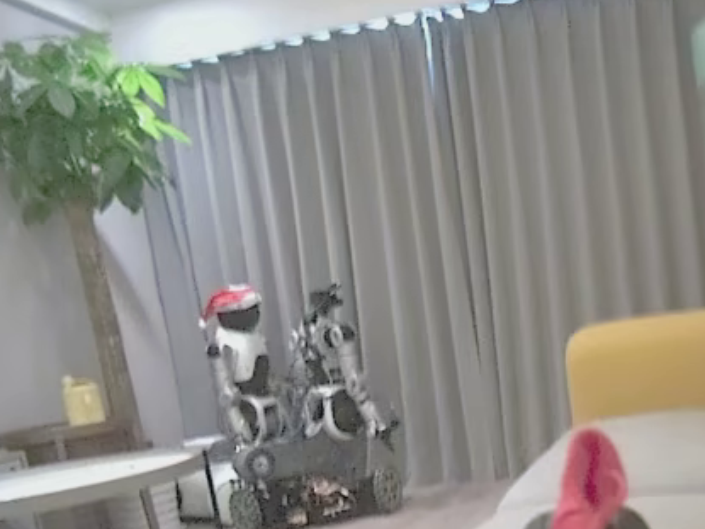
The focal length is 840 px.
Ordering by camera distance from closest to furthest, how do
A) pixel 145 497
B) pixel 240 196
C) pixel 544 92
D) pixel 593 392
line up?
pixel 593 392, pixel 145 497, pixel 544 92, pixel 240 196

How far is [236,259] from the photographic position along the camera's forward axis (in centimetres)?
443.9

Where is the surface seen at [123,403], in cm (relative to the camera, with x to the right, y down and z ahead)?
(-90.5, 57.3, 366.2)

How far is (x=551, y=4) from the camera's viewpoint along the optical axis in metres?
3.883

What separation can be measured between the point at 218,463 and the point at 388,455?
2.528 ft

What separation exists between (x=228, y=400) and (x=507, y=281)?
1.352 m

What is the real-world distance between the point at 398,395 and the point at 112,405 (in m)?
1.219

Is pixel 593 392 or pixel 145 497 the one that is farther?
pixel 145 497

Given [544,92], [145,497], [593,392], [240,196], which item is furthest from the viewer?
[240,196]

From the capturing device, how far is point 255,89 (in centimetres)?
443.9

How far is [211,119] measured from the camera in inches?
178.28

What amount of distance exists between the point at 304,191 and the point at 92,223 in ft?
3.077

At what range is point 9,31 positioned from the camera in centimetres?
409.7

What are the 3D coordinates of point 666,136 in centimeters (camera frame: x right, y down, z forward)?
(133.7, -57.4, 363.2)

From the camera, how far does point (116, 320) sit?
12.816 feet

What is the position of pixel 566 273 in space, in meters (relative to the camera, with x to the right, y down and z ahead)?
(0.943, 0.014, 3.778)

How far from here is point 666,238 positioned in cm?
360.5

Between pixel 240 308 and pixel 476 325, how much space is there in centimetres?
104.8

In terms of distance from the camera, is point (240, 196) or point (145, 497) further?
point (240, 196)

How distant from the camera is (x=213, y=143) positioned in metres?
4.520

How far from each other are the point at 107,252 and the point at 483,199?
1.652 meters

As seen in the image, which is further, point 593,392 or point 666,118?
point 666,118

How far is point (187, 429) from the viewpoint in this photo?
4479 millimetres
